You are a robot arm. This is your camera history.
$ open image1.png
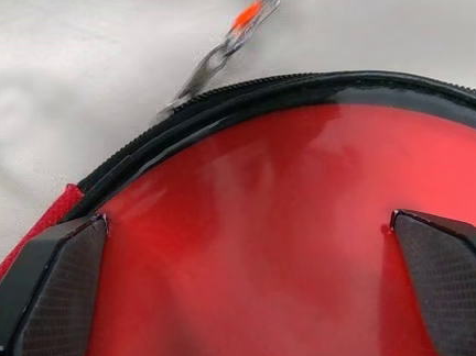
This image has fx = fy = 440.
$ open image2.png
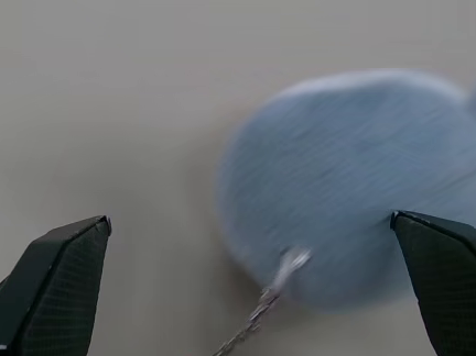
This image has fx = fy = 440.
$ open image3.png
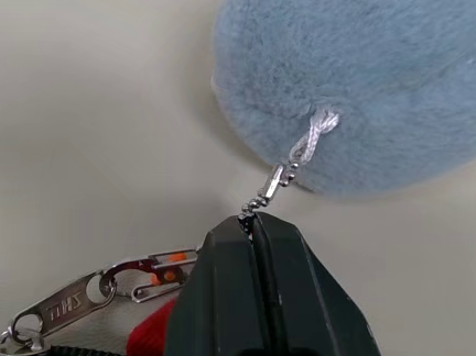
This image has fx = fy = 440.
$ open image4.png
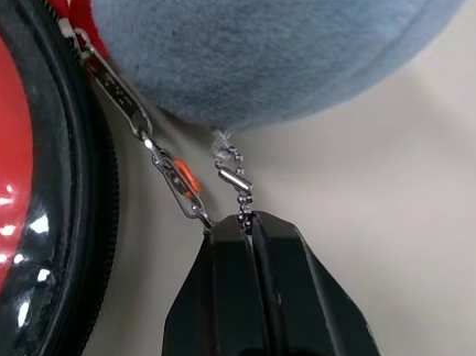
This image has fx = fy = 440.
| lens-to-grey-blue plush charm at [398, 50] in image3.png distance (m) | 0.093 |
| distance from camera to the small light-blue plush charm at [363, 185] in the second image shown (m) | 0.106 |
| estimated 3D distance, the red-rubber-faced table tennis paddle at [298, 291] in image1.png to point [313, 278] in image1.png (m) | 0.005 |
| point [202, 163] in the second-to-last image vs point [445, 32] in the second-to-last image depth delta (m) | 0.024 |
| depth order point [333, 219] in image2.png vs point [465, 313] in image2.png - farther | point [333, 219] in image2.png |
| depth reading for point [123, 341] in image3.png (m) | 0.095 |
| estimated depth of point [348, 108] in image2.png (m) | 0.107 |
